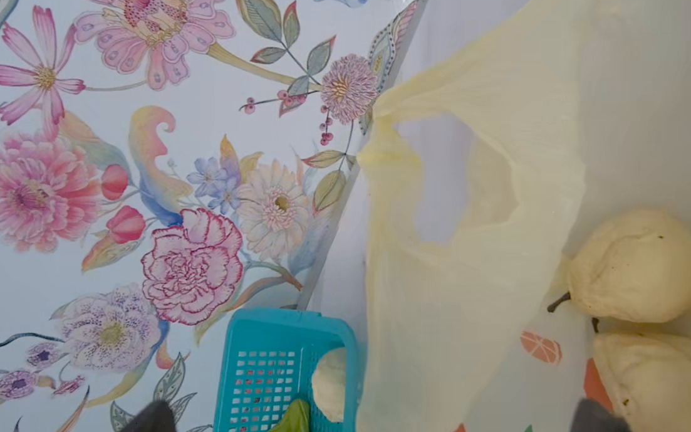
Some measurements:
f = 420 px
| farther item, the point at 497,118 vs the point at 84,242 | the point at 84,242 |
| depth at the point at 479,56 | 16.8 cm |
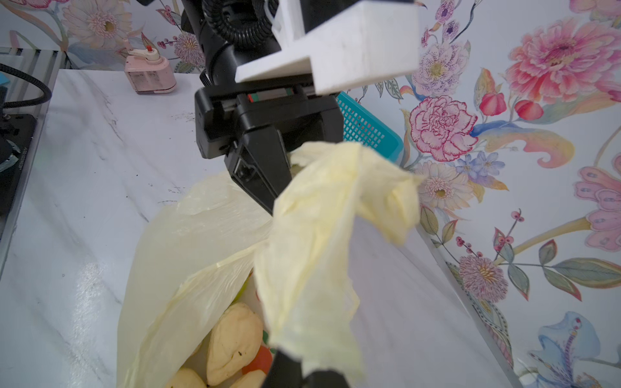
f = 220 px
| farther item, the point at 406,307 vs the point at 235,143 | the point at 406,307 |
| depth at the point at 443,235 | 51.7 cm |
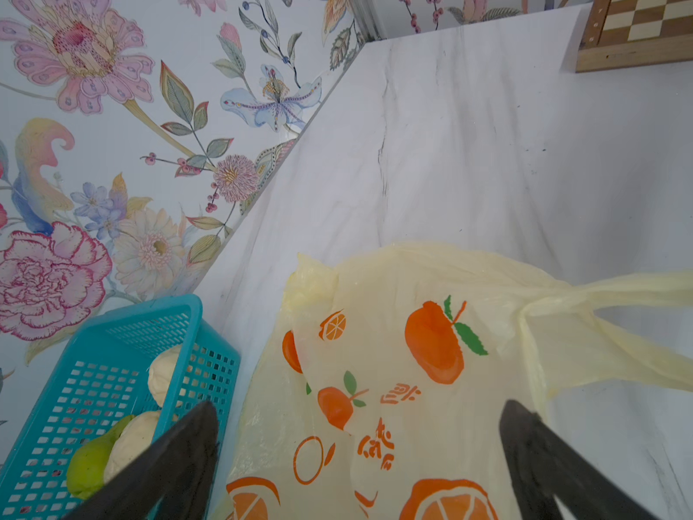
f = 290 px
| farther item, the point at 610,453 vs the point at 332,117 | the point at 332,117 |
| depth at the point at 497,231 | 31.1 cm |
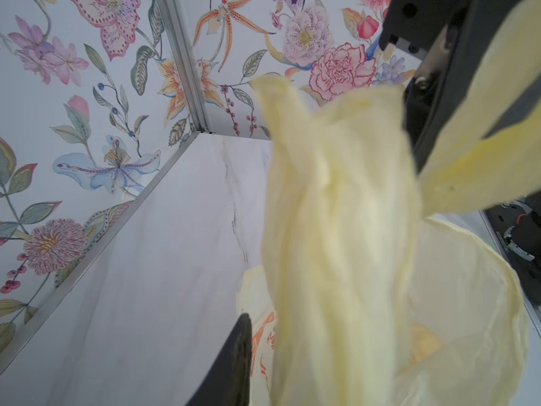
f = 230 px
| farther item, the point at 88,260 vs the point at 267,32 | the point at 267,32 |
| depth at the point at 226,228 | 45.4 cm |
